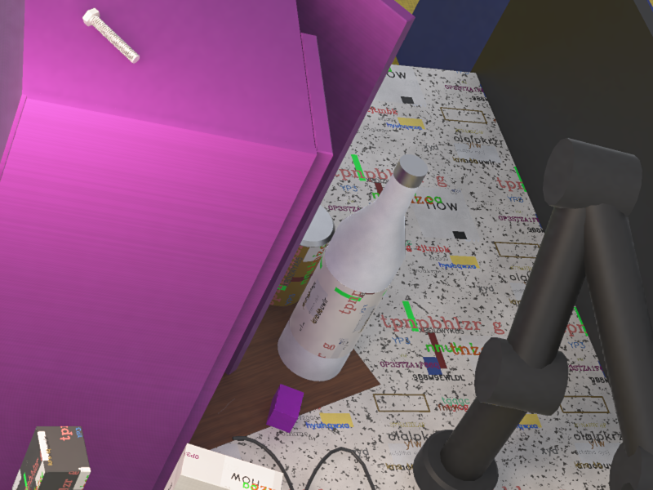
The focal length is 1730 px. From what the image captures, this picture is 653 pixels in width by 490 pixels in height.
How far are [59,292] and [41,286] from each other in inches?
0.68

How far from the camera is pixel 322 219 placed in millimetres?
1886

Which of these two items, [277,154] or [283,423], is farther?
[283,423]

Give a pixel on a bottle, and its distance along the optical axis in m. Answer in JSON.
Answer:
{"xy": [351, 279], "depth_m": 1.762}

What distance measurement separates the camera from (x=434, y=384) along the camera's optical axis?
1.935 metres

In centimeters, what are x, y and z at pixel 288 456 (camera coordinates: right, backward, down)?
(-3.9, -179.1, 21.9)

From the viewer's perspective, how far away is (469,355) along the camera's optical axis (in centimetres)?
198.5

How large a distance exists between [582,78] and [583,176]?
51.5cm

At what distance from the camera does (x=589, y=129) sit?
2097 millimetres

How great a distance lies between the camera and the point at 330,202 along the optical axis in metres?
2.076

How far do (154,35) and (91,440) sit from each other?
412 millimetres

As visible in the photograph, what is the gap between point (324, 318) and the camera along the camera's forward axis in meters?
1.807

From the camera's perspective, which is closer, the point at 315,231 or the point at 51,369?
the point at 51,369

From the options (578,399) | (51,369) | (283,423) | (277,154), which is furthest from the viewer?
(578,399)

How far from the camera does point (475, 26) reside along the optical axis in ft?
11.460

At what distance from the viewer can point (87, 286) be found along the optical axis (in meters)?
1.419

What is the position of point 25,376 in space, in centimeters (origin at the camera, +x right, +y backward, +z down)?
(-26.1, -149.9, 11.4)

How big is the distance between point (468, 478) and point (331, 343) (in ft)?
0.662
